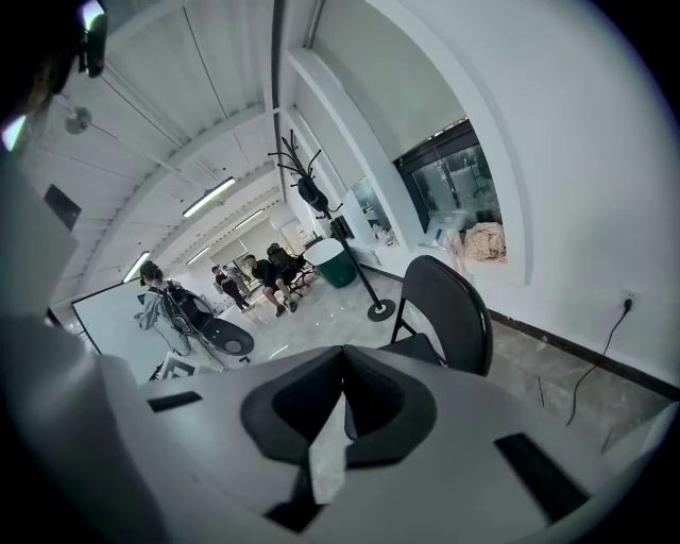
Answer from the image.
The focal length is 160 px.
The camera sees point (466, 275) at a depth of 3 ft.
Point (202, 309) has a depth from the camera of 4 ft.
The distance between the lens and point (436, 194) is 4 ft.
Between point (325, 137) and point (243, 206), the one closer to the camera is point (325, 137).
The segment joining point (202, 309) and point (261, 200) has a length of 13 ft.
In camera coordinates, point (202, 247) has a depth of 13 ft.
